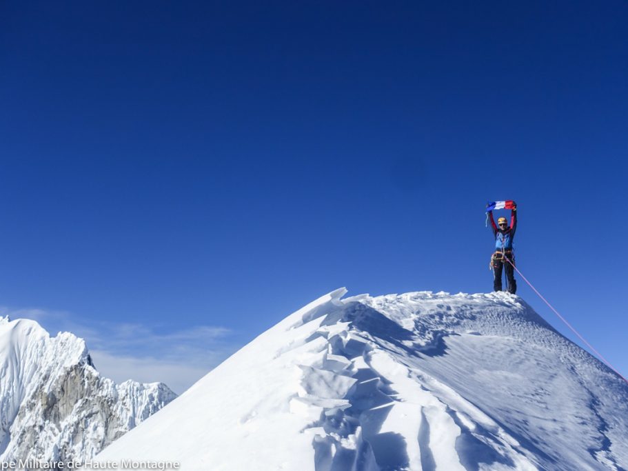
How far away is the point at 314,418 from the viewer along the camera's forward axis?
15.1 feet

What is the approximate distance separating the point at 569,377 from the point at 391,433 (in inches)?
236

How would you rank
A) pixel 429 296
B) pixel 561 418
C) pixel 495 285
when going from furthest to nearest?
pixel 495 285
pixel 429 296
pixel 561 418

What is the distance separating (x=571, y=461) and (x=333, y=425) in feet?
11.3

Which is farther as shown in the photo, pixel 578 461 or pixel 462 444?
pixel 578 461

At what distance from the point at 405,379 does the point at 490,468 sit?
5.13 feet

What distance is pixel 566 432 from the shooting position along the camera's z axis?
7.01 meters

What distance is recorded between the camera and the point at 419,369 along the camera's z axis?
675 cm

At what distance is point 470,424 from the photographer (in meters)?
5.25

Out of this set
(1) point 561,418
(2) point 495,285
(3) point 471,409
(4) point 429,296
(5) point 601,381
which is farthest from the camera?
(2) point 495,285

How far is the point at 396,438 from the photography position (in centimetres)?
484

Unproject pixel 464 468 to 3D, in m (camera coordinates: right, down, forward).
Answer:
(1.41, 2.20, 4.54)

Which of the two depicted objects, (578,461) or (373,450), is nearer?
(373,450)

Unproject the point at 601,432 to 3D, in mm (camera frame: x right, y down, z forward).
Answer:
(4493, 3090, 7546)

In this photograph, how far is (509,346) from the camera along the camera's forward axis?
32.0 ft

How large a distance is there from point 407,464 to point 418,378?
1846 millimetres

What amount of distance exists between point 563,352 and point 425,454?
7.44 m

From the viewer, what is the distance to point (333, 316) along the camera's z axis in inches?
334

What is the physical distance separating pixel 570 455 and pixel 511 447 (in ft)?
5.18

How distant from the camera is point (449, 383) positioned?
6.75 metres

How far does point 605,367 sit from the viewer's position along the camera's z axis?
10911mm

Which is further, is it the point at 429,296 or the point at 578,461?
the point at 429,296

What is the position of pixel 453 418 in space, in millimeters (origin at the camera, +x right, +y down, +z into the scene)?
(1495, 1974, 5183)
